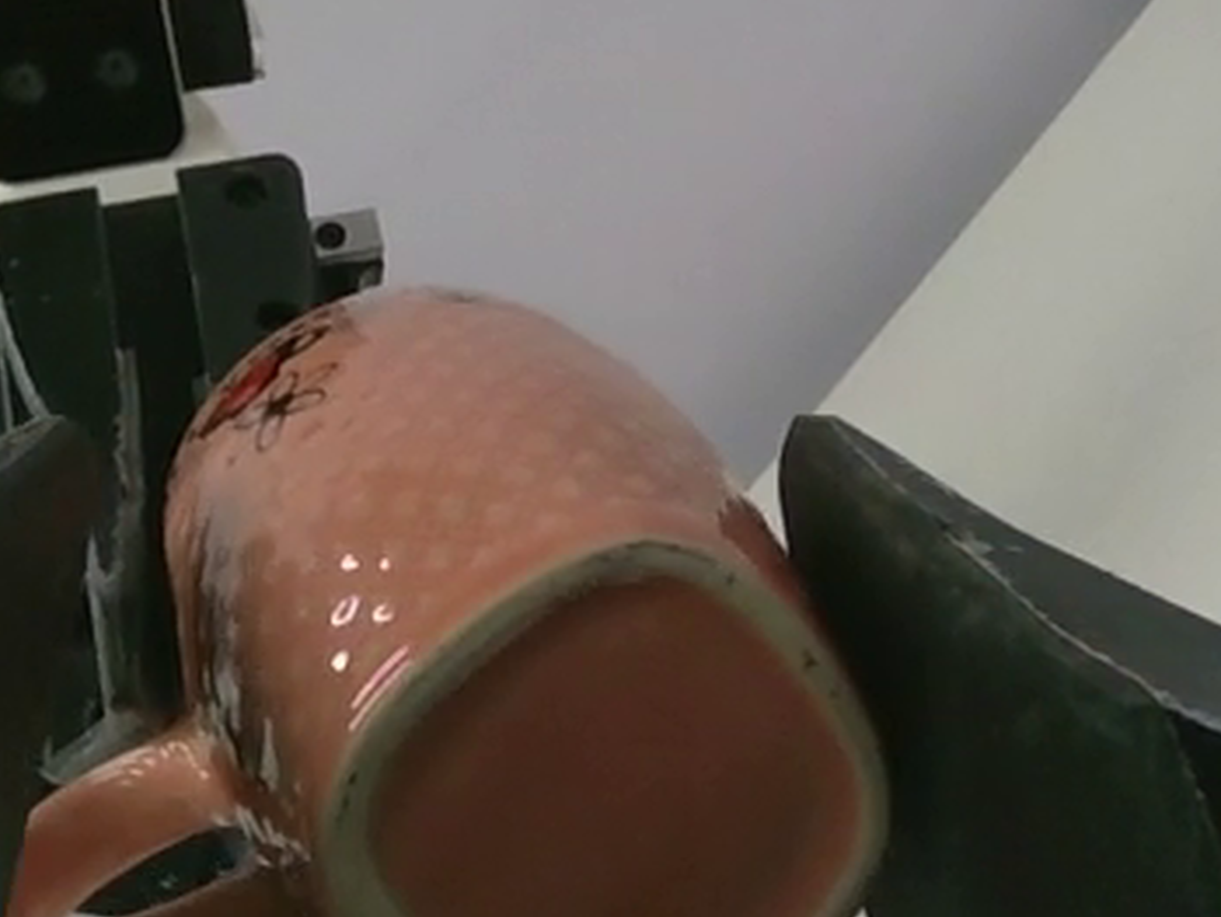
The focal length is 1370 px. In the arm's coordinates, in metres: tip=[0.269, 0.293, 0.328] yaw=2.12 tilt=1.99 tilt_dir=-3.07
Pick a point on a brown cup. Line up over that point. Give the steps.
Brown cup: at (528, 737)
Spot straight below the gripper: (436, 444)
Offset right in the picture ≈ 0.002 m
Offset up in the picture ≈ -0.047 m
Picture right, in the arm's axes = (cos(yaw), sin(yaw)) = (cos(2.12), sin(2.12)) = (-0.522, 0.853)
Picture up, in the arm's axes = (-sin(yaw), cos(yaw)) = (-0.853, -0.522)
Move = offset right × picture right + offset up × picture up = 0.002 × (-0.522, 0.853) + (-0.047) × (-0.853, -0.522) = (0.039, 0.026) m
New position = tip + move = (0.269, 0.293) + (0.039, 0.026) = (0.308, 0.319) m
Distance to move = √(0.039² + 0.026²) = 0.047 m
Lined up before moving (within 0.02 m)? 0.047 ≥ 0.02, so no
